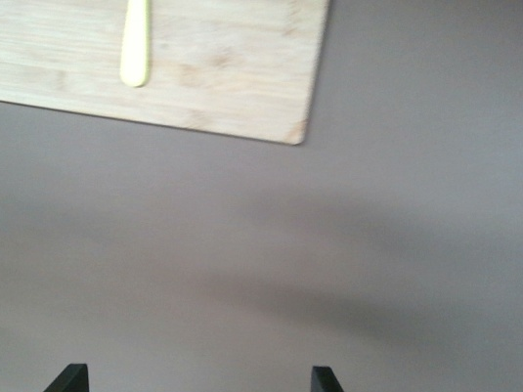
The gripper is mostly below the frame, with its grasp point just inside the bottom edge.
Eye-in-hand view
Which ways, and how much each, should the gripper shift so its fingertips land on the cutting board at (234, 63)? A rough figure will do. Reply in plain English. 2 centimetres to the right, 19 centimetres up and 19 centimetres forward, relative to the hand.
